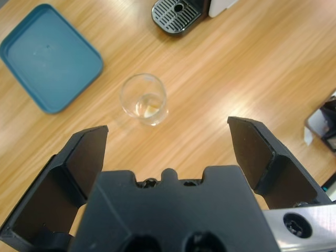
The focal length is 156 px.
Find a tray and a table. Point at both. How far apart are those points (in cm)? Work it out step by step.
Tray: pixel (49, 56), depth ≈ 33.7 cm
Table: pixel (251, 69), depth ≈ 31.0 cm
Offset in the image plane ≈ 43.0 cm
Depth offset = 33.7 − 31.0 = 2.7 cm
Distance = √(offset in the image plane² + depth offset²) = √(43.0² + 2.7²) = 43.1 cm
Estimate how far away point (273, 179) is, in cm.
8.0
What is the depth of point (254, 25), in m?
0.32
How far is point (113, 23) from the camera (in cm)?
33.5
